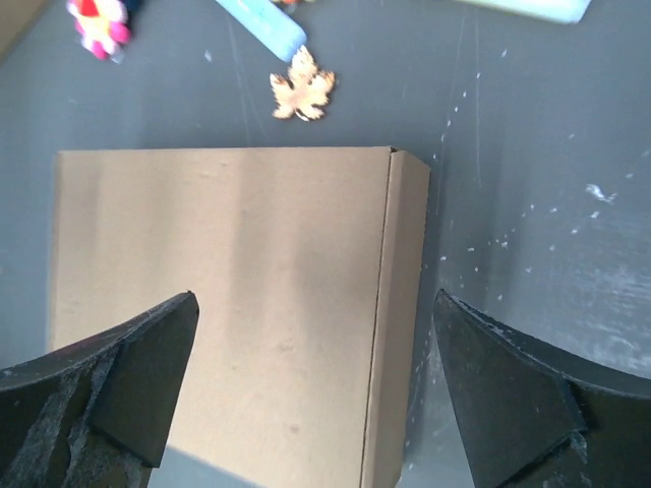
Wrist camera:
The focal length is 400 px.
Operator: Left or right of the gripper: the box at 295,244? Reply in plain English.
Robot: To grasp the box at 295,244, the jaws have to slide left.
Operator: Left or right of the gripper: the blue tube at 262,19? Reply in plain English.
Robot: To grasp the blue tube at 262,19, the jaws have to slide left.
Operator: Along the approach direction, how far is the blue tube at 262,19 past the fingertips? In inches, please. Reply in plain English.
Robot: The forward distance from the fingertips along the gripper's axis to the blue tube at 262,19 is 7.9 inches.
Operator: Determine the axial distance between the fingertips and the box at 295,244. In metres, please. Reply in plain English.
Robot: Ignoring sideways offset, the box at 295,244 is ahead of the fingertips along the gripper's pointing direction by 0.049 metres.
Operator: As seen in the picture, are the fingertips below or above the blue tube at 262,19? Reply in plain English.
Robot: In the picture, the fingertips are below the blue tube at 262,19.
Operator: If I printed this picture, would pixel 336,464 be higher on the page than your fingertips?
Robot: No.
